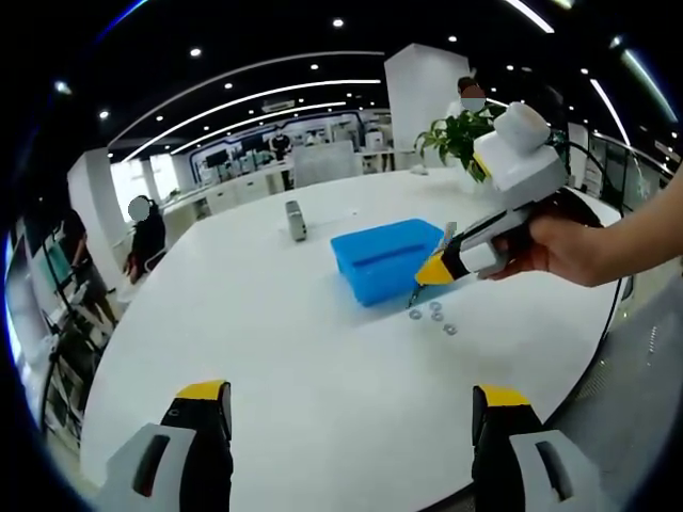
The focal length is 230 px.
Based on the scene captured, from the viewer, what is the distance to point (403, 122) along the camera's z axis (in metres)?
2.906

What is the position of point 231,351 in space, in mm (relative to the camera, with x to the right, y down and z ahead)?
(-159, 96, 249)

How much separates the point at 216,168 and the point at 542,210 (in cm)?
559.5

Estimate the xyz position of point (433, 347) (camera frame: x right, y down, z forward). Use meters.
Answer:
(0.086, 0.076, 0.225)

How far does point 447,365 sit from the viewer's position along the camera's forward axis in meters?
0.204

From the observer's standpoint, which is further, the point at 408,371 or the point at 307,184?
the point at 307,184

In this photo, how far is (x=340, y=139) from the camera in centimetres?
302.7

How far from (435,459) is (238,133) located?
6004 millimetres

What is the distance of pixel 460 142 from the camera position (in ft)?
1.848

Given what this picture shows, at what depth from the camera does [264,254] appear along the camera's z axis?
1.517ft

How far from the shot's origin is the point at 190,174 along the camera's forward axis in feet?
13.679

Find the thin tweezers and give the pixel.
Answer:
(448, 238)

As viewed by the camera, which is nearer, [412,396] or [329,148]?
[412,396]

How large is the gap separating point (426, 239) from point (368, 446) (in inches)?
12.94

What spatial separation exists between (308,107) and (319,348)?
5663 millimetres

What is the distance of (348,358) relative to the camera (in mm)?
229

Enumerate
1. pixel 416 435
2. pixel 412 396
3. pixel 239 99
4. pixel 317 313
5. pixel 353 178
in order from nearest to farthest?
pixel 416 435 → pixel 412 396 → pixel 317 313 → pixel 353 178 → pixel 239 99

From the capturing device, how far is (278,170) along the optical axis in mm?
2372
